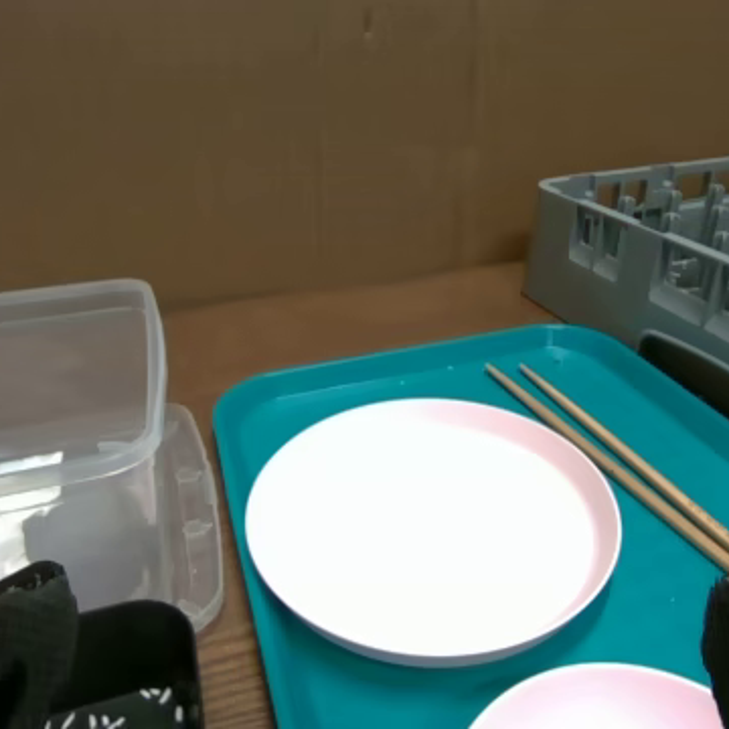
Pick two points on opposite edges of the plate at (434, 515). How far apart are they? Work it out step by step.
True span ≈ 18.2 cm
Opposite edges: (246, 532), (620, 532)
Span in the image = 620 − 246 = 374 px
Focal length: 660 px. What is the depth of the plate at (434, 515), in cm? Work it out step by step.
Distance = focal length × true span / span in the image = 660 × 18.2 / 374 = 32.1 cm
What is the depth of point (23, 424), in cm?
39.5
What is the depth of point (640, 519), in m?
0.352
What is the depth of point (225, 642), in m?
0.289
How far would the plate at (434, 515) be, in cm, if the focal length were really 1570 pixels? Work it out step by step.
Distance = focal length × true span / span in the image = 1570 × 18.2 / 374 = 76.4 cm
